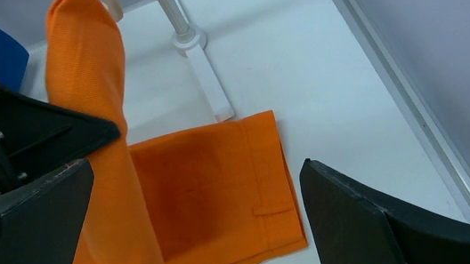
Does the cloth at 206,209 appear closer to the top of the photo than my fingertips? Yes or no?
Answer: No
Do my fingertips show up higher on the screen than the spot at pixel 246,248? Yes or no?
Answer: Yes
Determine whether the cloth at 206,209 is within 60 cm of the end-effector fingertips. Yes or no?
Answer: Yes
